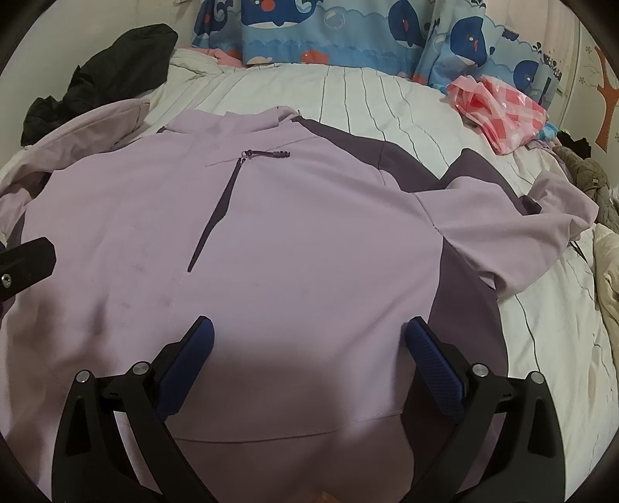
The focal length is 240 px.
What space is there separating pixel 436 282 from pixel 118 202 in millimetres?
286

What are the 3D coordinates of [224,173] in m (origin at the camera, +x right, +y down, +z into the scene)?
(-0.085, -0.083, 0.230)

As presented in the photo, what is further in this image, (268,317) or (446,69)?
(446,69)

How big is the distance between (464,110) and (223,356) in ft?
2.421

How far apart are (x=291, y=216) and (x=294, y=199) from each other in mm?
21

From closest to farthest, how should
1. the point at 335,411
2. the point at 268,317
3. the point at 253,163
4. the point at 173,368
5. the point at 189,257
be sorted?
1. the point at 173,368
2. the point at 335,411
3. the point at 268,317
4. the point at 189,257
5. the point at 253,163

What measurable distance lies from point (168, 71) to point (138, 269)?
727 mm

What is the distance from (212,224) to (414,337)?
0.169m

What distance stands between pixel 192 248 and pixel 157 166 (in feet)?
0.446

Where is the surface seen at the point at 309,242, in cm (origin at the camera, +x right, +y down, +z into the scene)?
(0.2, -0.8, 17.2)

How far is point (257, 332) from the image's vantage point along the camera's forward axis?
4.99 inches

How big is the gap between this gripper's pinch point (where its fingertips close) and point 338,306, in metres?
0.020

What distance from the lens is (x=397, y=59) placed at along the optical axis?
0.640 meters

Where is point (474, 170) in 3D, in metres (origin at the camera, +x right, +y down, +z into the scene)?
(0.192, -0.094, 0.212)

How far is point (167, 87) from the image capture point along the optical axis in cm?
48.5

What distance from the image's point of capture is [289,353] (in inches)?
4.65

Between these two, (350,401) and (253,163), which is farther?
(253,163)

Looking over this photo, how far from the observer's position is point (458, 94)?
1.511 ft

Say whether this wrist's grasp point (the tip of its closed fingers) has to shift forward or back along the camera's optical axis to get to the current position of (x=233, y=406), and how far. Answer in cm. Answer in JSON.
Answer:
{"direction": "back", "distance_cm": 3.2}

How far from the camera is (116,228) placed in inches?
6.52

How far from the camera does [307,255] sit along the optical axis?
0.163 m

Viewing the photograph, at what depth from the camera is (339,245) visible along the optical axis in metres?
0.168

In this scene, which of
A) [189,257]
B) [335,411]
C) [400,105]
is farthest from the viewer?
[400,105]

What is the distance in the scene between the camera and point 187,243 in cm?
17.3

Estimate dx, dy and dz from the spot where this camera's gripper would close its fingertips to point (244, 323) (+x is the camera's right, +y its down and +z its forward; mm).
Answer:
(-37, 4, 1)

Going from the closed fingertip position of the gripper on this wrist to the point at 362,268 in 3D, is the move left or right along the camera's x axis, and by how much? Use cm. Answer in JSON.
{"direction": "right", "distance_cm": 3.6}

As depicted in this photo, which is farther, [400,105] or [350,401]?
[400,105]
